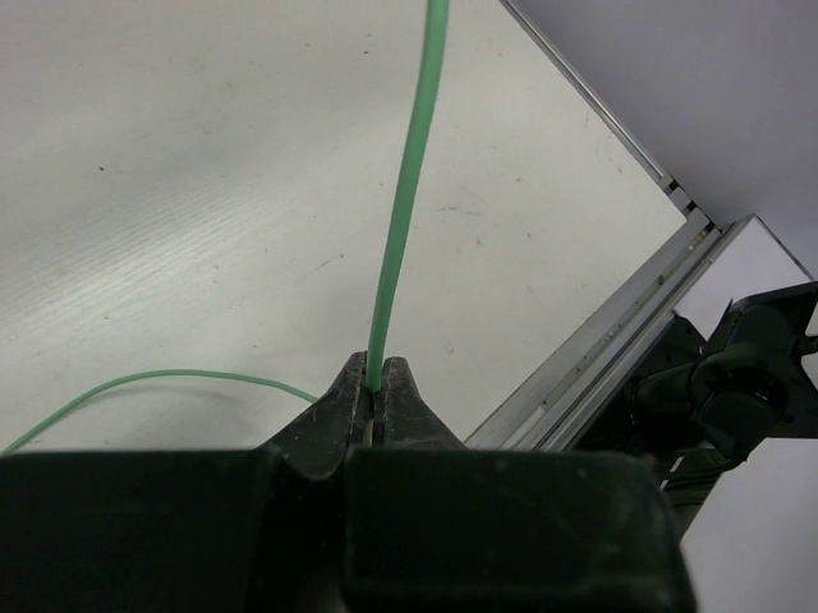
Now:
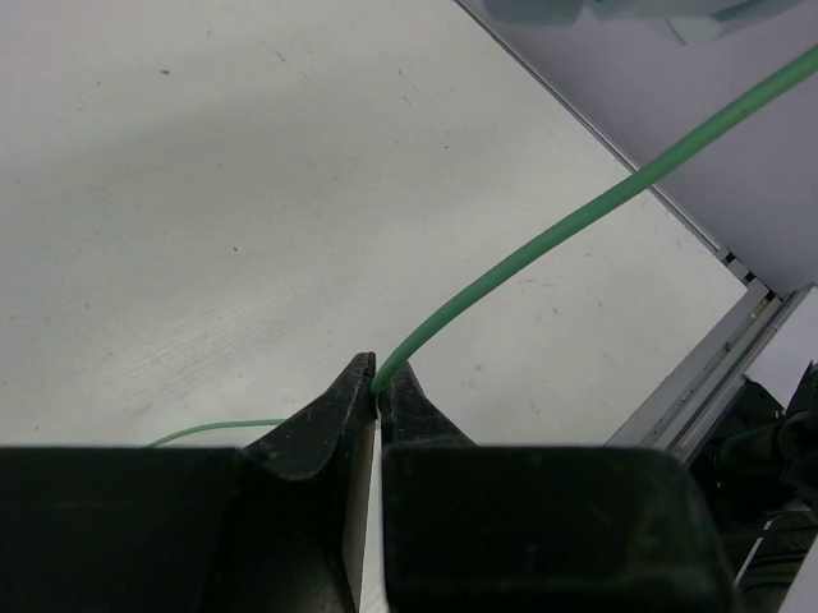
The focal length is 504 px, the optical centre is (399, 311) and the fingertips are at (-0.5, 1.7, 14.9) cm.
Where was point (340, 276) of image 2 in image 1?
[232, 202]
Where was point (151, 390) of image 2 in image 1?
out of view
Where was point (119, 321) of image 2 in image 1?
out of view
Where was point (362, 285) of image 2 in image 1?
[258, 212]
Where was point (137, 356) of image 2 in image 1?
out of view
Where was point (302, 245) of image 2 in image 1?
[186, 165]
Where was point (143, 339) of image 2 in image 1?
out of view
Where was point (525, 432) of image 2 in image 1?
[438, 374]
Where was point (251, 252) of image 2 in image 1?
[122, 172]
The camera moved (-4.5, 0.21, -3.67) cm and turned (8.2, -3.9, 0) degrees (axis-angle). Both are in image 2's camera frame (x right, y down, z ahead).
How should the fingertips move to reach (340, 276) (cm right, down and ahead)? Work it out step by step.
Match in image 1: (232, 202)
Lens distortion: small
With the camera's turn undone = (232, 202) rotated by (-8.2, 3.9, 0) degrees = (272, 277)
Shift in x = 272 - 340 = -68 px
Pixels from centre = 272 - 399 = -127 px
Depth = (focal length × move right - pixels from centre × move ahead) / shift = (504 × (-4.5) - (-127) × (-3.67)) / (-68) = (-2268 - 466.09) / (-68) = -2734.09 / (-68) = 40.2 cm
Right of the camera = (x - centre x) × depth / focal length = (340 - 399) × 40.2 / 504 = -4.7 cm
Down from the camera = (y - centre y) × depth / focal length = (276 - 311) × 40.2 / 504 = -2.8 cm
Offset = (right, down, depth) - fingertips = (-4.7, -2.8, 40.2) - (-0.5, 1.7, 14.9) = (-4.2, -4.5, 25.3) cm
Between the fingers? no
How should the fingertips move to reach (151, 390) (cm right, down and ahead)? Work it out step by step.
Match in image 1: out of view, so can't triangulate
Estimated depth ≈ 31.8 cm
Right of the camera ≈ -15.8 cm
Down from the camera ≈ 5.0 cm
Offset = (right, down, depth) - fingertips = (-15.8, 5.0, 31.8) - (-0.5, 1.7, 14.9) = (-15.3, 3.3, 16.9) cm
Between the fingers? no
